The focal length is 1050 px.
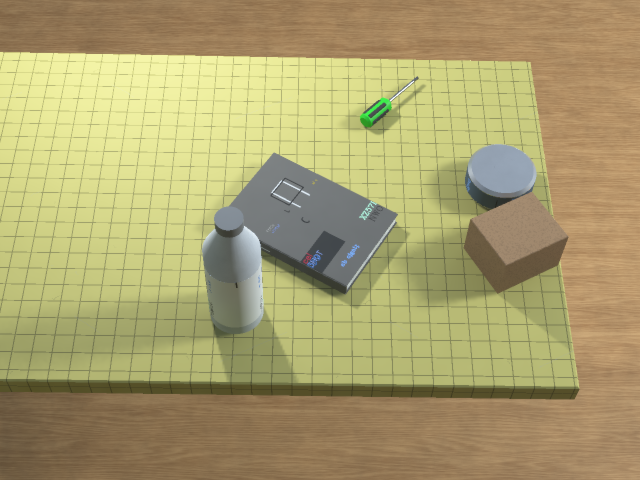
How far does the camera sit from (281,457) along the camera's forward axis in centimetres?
182.2

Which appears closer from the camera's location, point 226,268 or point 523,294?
point 226,268

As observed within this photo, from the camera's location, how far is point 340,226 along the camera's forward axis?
1270mm

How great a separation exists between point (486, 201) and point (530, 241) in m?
0.11

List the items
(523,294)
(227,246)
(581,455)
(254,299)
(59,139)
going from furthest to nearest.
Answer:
(581,455) > (59,139) > (523,294) > (254,299) > (227,246)

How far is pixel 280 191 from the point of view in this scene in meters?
1.30

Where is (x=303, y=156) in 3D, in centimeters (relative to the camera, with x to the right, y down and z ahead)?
(-2.1, -10.7, 135.4)

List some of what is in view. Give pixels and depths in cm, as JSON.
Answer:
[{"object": "screwdriver", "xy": [380, 108], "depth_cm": 137.6}, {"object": "book", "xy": [313, 222], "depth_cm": 127.3}]

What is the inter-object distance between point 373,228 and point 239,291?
217 mm

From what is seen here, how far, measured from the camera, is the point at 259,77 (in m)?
1.43

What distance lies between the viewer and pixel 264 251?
1268 millimetres

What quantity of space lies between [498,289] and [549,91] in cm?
119.6

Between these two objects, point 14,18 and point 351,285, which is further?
point 14,18

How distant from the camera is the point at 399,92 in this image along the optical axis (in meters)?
1.40

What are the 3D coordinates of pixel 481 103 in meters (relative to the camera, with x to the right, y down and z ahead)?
(0.216, -0.183, 1.413)

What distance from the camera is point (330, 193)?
129.8 centimetres

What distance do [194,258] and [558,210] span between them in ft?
3.56

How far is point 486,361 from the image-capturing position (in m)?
1.19
